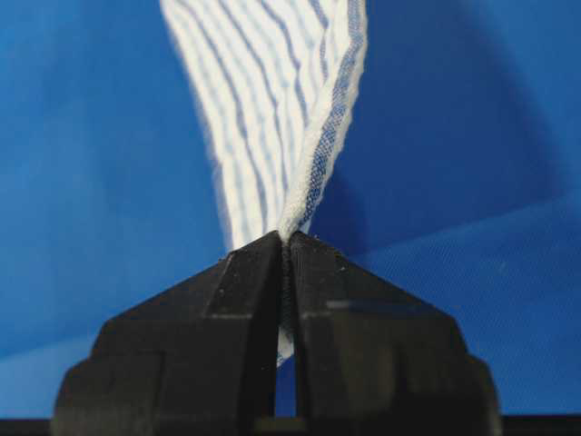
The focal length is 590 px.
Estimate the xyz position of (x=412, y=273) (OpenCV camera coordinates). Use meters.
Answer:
(0.058, 0.022, 0.269)

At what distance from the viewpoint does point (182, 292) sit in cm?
9.9

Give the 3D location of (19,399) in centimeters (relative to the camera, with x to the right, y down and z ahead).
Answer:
(-13.3, 8.6, 29.2)

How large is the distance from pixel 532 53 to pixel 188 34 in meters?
0.194

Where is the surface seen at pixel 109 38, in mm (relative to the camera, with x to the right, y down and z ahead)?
(-114, -121, 380)

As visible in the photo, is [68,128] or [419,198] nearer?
[419,198]

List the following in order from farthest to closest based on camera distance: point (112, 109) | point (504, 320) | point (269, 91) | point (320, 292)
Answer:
point (112, 109)
point (269, 91)
point (504, 320)
point (320, 292)

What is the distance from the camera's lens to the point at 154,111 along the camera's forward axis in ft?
1.133

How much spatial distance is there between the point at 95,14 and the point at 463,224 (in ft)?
0.916

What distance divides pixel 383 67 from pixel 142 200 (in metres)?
0.149

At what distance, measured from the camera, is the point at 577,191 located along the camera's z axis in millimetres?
265

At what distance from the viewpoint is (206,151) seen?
1.065ft

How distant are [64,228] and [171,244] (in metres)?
0.069

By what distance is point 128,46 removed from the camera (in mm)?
372

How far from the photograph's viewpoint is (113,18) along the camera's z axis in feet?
1.267

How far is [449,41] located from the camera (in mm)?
314

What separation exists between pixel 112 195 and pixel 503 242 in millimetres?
207

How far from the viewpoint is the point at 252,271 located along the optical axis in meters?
0.113

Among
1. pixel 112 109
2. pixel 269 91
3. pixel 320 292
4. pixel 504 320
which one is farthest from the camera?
pixel 112 109

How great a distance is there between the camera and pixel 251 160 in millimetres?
296

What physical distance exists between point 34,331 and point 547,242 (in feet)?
0.841

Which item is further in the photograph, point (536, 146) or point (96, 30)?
point (96, 30)

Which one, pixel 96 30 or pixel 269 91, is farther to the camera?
pixel 96 30
